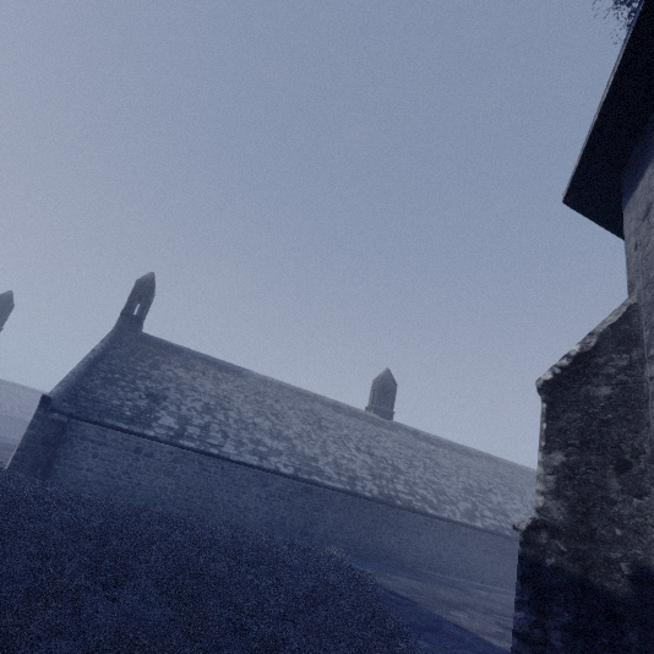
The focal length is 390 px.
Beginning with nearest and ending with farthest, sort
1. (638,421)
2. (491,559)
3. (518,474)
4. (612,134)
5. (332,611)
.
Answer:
(638,421), (612,134), (332,611), (491,559), (518,474)

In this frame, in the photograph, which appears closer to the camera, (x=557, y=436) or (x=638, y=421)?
(x=638, y=421)

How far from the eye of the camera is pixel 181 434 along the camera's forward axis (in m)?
17.9

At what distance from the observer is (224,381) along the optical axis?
23.8 m

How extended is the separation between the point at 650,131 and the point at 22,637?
339 inches

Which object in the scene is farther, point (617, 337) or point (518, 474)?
point (518, 474)

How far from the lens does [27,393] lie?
69559 millimetres

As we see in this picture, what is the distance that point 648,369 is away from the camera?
15.0ft

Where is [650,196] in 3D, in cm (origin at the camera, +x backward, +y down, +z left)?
(-511, -155, -388)

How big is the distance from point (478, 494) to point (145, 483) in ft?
69.4

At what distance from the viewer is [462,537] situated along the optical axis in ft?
73.4

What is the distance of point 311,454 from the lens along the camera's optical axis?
21.3 m

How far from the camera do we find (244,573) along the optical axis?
785 cm

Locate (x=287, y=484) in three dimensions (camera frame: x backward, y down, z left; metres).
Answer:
(-19.02, 7.90, 2.05)

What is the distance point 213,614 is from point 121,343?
2086 cm

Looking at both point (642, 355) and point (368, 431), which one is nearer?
point (642, 355)

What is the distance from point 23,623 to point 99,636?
0.64m

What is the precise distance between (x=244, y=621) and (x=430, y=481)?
22.4 meters

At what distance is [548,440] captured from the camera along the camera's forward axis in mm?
5044

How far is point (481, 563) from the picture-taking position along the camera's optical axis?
2239 centimetres

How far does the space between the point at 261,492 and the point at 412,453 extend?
12870mm

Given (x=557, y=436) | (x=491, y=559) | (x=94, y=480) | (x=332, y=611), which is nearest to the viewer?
(x=557, y=436)

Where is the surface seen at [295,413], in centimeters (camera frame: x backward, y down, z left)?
(-2455, 556, 208)
